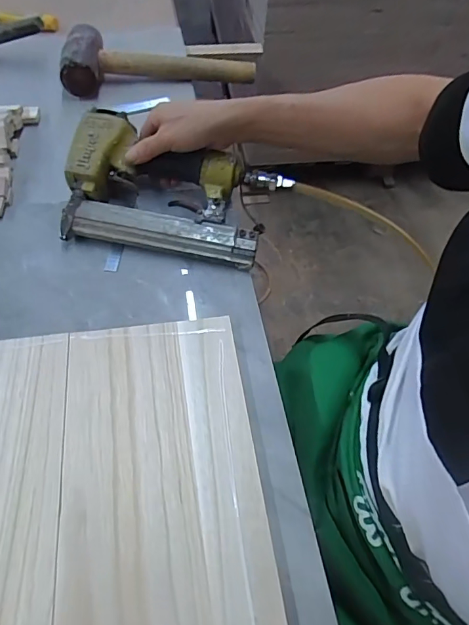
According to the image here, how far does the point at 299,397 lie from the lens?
449mm

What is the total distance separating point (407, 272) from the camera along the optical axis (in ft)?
4.226

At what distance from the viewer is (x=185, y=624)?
299mm

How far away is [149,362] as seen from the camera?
1.294 ft

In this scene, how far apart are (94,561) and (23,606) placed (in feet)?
0.164

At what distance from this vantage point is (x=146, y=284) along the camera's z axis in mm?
445

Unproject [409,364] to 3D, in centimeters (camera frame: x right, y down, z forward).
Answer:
(12.0, 3.5, 31.6)

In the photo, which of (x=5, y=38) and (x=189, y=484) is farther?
(x=5, y=38)

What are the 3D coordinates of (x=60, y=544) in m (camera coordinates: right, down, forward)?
(-0.127, 0.167, 0.315)

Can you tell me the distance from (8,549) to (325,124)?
1.474 feet

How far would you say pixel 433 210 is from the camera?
138.2cm

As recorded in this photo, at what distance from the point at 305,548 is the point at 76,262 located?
1.112 feet

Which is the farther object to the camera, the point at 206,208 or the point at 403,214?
the point at 403,214

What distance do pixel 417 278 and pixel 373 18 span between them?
0.683 m

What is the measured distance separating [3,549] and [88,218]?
30.5cm

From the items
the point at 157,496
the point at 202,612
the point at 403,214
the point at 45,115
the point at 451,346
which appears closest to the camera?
the point at 451,346

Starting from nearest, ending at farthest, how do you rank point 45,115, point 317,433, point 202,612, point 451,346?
point 451,346 < point 202,612 < point 317,433 < point 45,115

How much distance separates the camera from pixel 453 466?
26.4 cm

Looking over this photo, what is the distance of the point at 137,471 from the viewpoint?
1.144 feet

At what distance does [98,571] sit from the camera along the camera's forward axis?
0.310 m

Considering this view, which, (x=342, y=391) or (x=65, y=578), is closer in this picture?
(x=65, y=578)

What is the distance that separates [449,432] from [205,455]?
176 mm

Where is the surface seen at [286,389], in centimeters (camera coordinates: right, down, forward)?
(5.2, 7.7, 45.4)
